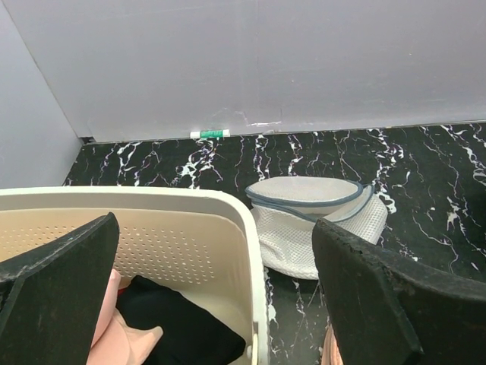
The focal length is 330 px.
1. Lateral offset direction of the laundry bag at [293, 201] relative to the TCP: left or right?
right
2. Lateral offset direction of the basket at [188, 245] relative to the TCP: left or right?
left
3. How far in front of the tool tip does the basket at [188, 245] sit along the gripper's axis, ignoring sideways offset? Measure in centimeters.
9.0 centimeters
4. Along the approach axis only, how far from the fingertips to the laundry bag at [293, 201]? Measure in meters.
0.162 meters
